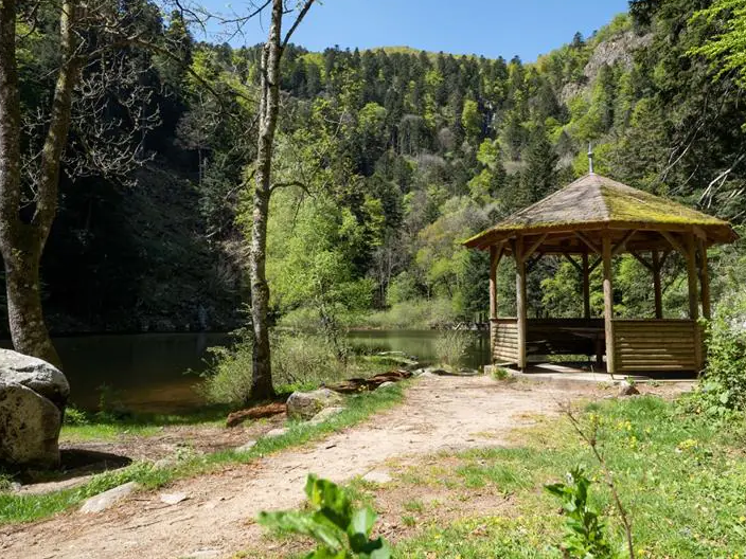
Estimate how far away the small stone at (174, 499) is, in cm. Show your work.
Endpoints: (160, 500), (189, 497)
Physical size ~ 25.2 cm
Apparent size = sqrt((189 - 160)**2 + (500 - 497)**2) = 29 px
Focal length ~ 570 px
Depth = focal length * physical size / apparent size = 570 * 25.2 / 29 = 495.3 cm
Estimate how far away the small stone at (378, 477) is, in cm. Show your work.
Endpoints: (363, 475), (391, 480)
Physical size ~ 25.4 cm
Apparent size = sqrt((391 - 363)**2 + (480 - 475)**2) = 28 px
Depth = focal length * physical size / apparent size = 570 * 25.4 / 28 = 517.1 cm
